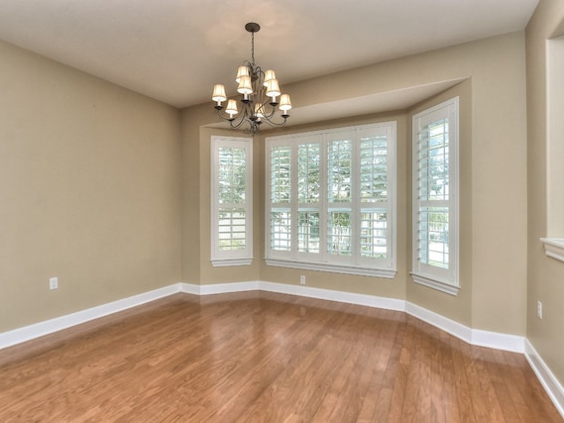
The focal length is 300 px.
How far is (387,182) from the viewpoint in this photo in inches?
144

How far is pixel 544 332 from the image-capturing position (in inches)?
87.1

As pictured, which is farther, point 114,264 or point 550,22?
point 114,264

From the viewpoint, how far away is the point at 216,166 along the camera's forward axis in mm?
4383

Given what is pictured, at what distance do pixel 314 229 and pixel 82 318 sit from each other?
2.92 meters

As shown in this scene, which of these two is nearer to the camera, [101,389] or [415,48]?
[101,389]

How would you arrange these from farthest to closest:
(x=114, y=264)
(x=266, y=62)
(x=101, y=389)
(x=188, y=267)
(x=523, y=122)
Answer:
(x=188, y=267) → (x=114, y=264) → (x=266, y=62) → (x=523, y=122) → (x=101, y=389)

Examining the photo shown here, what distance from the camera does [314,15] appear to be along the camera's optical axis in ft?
7.78

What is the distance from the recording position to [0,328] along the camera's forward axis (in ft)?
8.75

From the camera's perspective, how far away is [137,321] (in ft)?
10.9

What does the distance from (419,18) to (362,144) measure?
1.54m

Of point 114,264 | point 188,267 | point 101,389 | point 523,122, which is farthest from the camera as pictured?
point 188,267

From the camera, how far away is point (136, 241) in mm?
3927

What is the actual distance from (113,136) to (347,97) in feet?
9.11

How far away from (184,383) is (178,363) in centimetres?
32

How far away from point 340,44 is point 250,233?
2.74 meters

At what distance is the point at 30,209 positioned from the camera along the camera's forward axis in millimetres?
2876

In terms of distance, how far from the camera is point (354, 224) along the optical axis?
3873 mm

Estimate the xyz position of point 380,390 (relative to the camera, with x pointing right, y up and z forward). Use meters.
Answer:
(0.66, -1.20, 2.04)

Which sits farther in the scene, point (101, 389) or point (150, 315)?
point (150, 315)

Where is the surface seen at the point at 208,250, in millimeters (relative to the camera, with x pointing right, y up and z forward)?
(-1065, -560, 4390)

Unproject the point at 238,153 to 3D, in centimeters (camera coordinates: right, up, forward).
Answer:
(-65, 87, 449)

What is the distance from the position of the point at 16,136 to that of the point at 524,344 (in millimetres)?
4853
